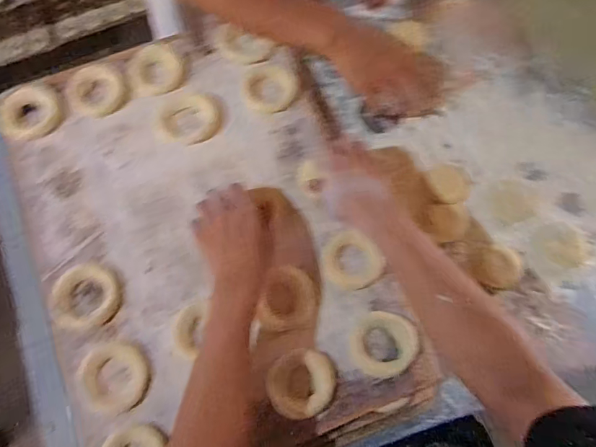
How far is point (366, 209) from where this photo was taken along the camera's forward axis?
523 millimetres

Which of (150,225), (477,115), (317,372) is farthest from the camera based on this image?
(477,115)

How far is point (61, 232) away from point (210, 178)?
0.693 ft

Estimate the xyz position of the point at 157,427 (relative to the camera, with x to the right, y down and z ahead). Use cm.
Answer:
(-16.9, 24.6, 53.6)

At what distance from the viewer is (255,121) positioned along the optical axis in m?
0.649

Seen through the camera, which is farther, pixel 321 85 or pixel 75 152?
pixel 321 85

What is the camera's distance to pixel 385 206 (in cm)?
51.9

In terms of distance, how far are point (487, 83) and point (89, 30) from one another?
1.392 m

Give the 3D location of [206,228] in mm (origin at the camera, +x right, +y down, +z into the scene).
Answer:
(-106, 6, 520)

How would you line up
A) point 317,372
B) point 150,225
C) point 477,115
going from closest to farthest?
point 317,372
point 150,225
point 477,115

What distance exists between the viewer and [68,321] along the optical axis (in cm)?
55.8

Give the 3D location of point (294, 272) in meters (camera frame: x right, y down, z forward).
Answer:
(-0.005, 0.063, 0.573)

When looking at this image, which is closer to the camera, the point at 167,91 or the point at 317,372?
the point at 317,372

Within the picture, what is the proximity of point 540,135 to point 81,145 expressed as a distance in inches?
26.43

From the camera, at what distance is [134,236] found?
1.959ft

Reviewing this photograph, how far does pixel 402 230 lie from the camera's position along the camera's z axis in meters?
0.513

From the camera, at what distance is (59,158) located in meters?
0.627

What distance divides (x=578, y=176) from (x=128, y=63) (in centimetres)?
67.9

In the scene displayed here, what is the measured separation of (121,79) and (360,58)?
346mm

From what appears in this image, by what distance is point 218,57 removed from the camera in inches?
26.76

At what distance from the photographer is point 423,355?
0.548 m

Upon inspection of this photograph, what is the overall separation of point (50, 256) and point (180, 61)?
0.334 metres

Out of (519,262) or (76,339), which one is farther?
(519,262)
